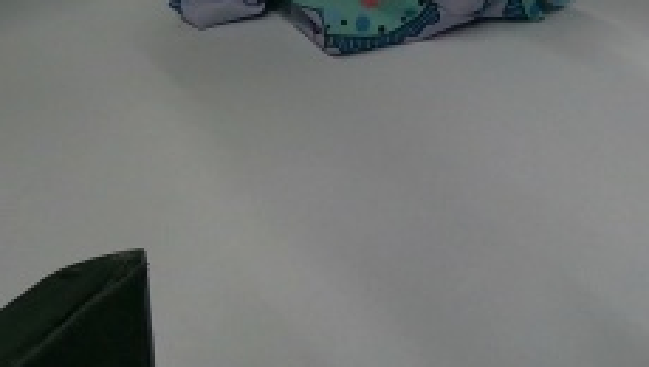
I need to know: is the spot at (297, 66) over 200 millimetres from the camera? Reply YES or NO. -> YES
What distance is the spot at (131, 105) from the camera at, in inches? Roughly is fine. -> approx. 10 inches
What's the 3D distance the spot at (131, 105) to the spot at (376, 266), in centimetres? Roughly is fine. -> approx. 13 centimetres
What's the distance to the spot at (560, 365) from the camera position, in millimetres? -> approx. 158 millimetres
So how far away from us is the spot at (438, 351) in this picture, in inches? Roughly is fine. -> approx. 6 inches
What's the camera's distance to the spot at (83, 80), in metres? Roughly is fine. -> approx. 0.27 metres
